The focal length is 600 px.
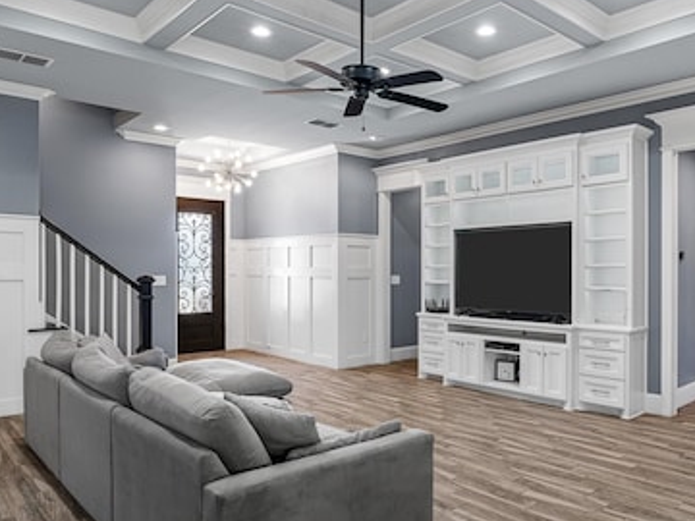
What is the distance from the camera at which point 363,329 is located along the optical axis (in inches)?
331

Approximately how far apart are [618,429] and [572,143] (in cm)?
267

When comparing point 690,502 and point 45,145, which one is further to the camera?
point 45,145

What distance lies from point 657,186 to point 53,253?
605 cm

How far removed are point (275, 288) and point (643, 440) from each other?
6.11 metres

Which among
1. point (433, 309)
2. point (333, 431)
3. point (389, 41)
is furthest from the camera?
point (433, 309)

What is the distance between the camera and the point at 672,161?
5.15 meters

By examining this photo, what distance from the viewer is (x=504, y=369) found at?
19.7 ft

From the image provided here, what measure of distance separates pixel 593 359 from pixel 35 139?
18.1 feet

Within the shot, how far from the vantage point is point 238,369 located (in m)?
4.04

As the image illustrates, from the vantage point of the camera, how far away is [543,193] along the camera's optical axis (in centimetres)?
592

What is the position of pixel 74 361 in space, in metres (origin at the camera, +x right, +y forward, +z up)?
(-1.54, 3.65, -0.59)

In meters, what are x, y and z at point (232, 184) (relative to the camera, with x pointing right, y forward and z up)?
(-1.54, 8.65, 1.04)

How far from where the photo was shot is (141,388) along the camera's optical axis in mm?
2690

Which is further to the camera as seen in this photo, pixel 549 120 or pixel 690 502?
pixel 549 120

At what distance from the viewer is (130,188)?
7.75 meters

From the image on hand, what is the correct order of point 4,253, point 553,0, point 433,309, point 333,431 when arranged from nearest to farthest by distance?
point 333,431 → point 553,0 → point 4,253 → point 433,309

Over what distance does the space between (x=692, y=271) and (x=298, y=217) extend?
5307 mm

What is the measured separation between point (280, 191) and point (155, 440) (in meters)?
7.09

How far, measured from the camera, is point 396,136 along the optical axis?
7419 millimetres

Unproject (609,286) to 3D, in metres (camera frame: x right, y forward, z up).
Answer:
(2.47, 5.40, -0.24)

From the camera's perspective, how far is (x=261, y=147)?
9.14 metres

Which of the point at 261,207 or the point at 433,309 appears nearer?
the point at 433,309
